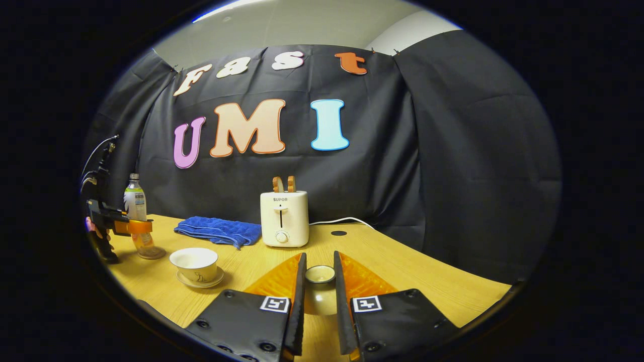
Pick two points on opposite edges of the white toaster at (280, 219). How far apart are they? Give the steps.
Physical span ≈ 13.4 cm
Edges: (261, 220), (308, 218)
Span in pixels = sqrt((308 - 261)^2 + (220 - 218)^2) = 47 px
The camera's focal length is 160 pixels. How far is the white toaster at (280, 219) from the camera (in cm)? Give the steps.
Distance from the camera = focal length * physical span / span in pixels = 160 * 13.4 / 47 = 45.6 cm
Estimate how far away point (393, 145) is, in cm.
77.7
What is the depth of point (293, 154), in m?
0.750
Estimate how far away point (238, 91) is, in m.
0.693
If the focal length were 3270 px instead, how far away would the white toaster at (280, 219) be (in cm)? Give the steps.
Distance from the camera = focal length * physical span / span in pixels = 3270 * 13.4 / 47 = 932.3 cm
